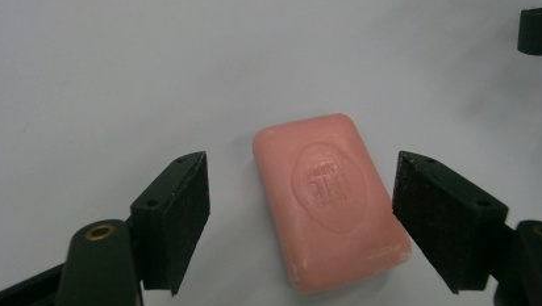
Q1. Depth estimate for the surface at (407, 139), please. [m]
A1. 0.171 meters

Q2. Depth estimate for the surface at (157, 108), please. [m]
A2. 0.174 meters

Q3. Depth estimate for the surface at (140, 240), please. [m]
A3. 0.067 meters

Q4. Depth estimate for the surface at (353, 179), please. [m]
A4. 0.128 meters

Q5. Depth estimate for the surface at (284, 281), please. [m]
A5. 0.133 meters

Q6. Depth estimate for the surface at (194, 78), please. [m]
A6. 0.185 meters

